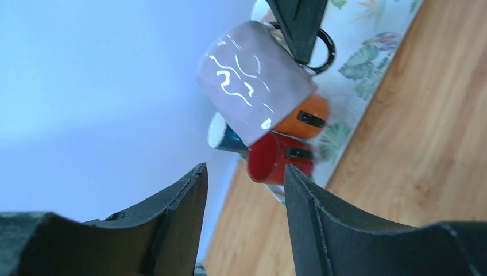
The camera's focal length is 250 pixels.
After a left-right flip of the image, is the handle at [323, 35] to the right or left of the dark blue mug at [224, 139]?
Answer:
left
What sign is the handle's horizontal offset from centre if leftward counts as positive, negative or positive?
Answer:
negative
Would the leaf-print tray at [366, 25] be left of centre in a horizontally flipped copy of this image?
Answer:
yes
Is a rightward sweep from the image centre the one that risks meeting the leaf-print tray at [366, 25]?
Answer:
yes
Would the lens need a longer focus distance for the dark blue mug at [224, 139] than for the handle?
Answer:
yes
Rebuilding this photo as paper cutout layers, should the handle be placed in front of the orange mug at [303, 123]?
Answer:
yes
